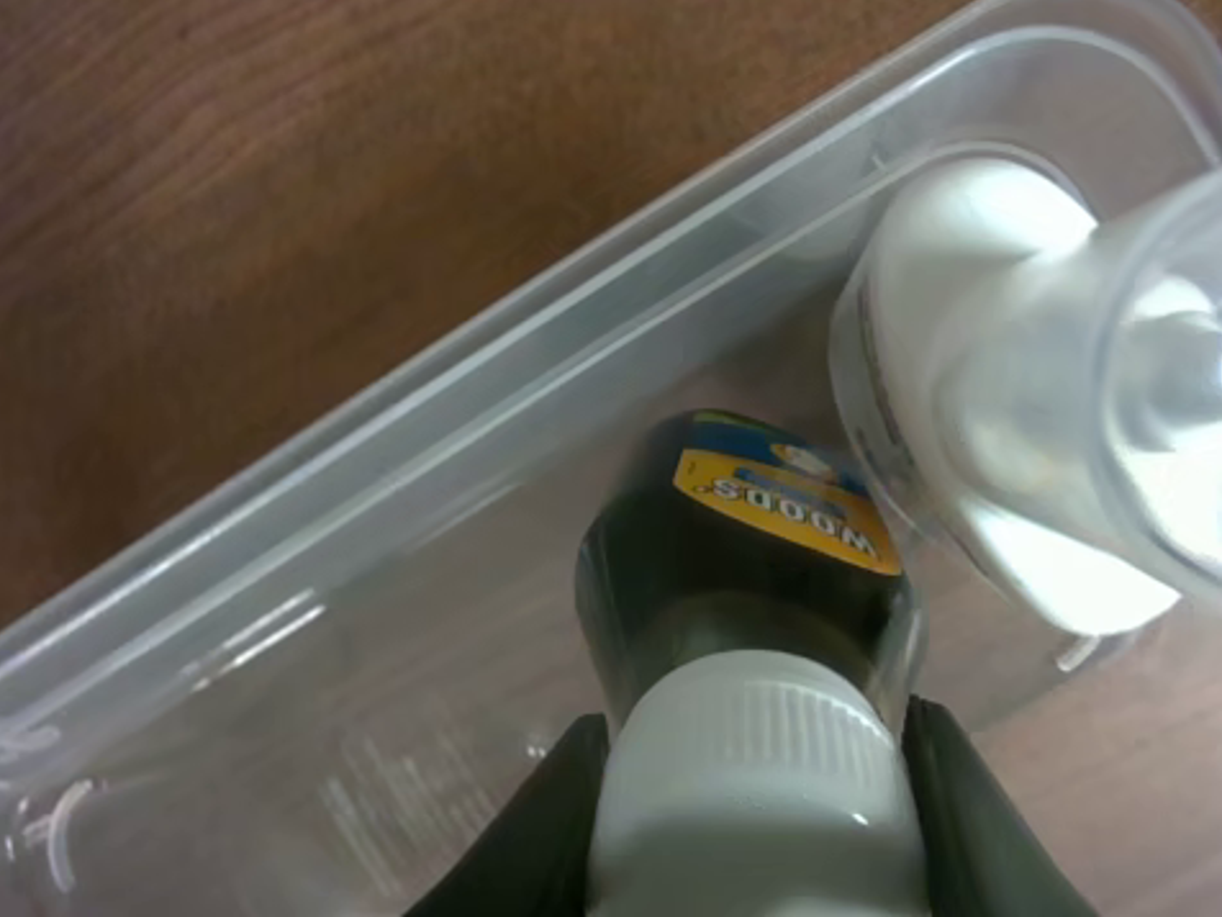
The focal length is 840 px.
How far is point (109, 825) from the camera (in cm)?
22.8
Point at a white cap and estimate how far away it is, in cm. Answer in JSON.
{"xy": [756, 802], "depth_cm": 6.9}
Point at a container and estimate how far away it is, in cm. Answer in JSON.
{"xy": [242, 735], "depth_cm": 22.2}
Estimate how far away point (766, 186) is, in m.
0.198
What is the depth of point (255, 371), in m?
0.215
